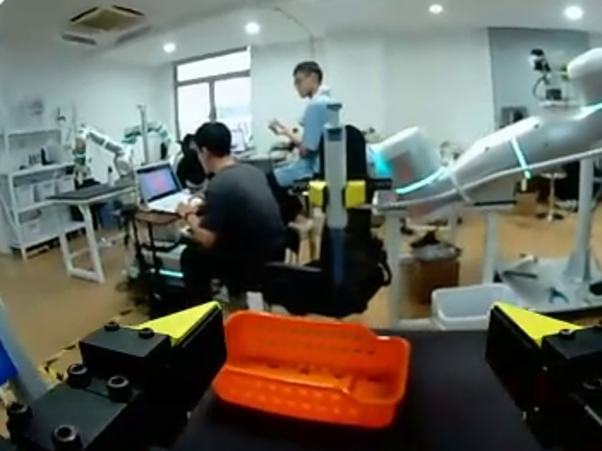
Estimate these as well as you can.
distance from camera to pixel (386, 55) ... 15.4 feet
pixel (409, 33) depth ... 14.8 feet
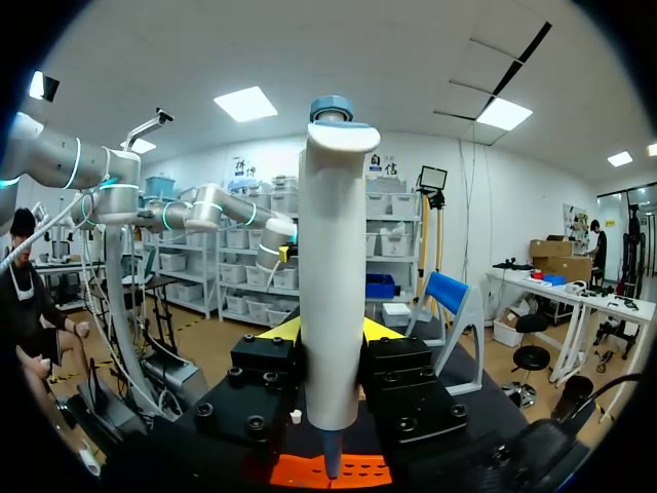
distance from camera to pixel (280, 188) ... 7.6 feet
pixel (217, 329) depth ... 7.1 feet
